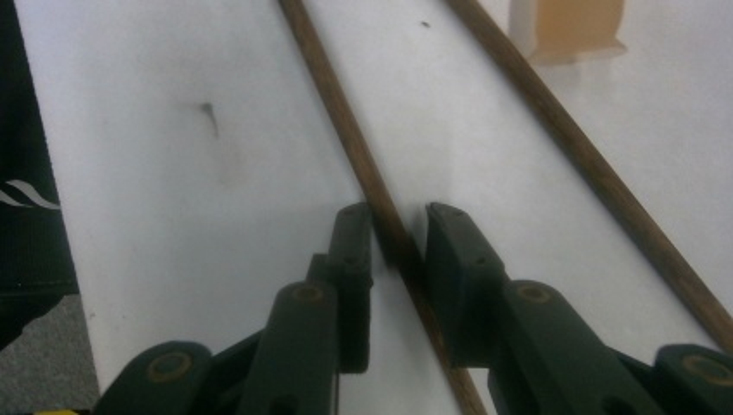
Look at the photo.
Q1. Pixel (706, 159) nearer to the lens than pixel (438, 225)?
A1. no

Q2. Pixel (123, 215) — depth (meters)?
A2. approximately 0.109 meters

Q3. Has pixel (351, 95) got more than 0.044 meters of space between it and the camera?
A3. yes

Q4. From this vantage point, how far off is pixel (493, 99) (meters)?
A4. approximately 0.102 meters

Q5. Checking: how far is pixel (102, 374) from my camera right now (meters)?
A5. approximately 0.120 meters

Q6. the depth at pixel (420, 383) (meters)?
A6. approximately 0.122 meters

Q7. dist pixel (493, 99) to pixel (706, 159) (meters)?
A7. approximately 0.064 meters

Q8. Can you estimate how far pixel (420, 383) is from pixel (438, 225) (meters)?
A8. approximately 0.065 meters

